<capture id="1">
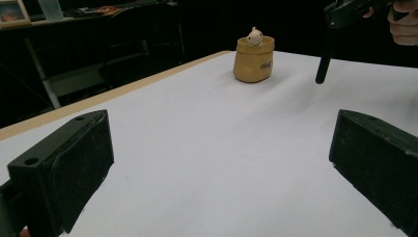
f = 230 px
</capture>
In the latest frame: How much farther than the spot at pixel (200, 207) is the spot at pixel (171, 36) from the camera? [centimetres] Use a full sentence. From the camera, the spot at pixel (171, 36) is more distant than the spot at pixel (200, 207) by 135.9 cm.
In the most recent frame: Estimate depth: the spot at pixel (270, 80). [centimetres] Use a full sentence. Measured from the camera, the spot at pixel (270, 80) is 47.4 cm away.
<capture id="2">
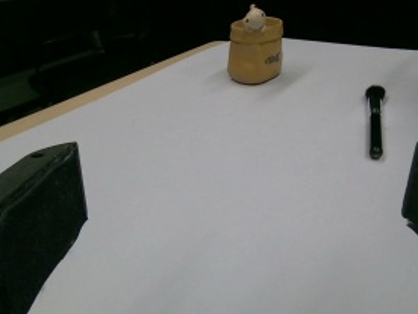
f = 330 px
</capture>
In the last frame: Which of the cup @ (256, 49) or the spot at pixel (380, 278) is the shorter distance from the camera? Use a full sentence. The cup @ (256, 49) and the spot at pixel (380, 278) differ in depth, and the closer of them is the spot at pixel (380, 278).
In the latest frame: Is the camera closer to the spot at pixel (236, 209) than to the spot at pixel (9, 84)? yep
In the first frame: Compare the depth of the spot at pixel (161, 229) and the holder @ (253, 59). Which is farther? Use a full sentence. Of the pair the spot at pixel (161, 229) and the holder @ (253, 59), the one farther out is the holder @ (253, 59).
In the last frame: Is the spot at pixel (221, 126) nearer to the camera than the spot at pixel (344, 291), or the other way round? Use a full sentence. In the depth comparison of the spot at pixel (344, 291) and the spot at pixel (221, 126), the closer one is the spot at pixel (344, 291).
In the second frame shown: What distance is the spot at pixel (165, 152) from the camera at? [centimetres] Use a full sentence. Along the camera's viewing axis, the spot at pixel (165, 152) is 35.2 cm out.
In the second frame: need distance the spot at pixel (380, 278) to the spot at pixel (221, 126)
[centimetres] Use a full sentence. As the crow flies, the spot at pixel (380, 278) to the spot at pixel (221, 126) is 23.5 cm.
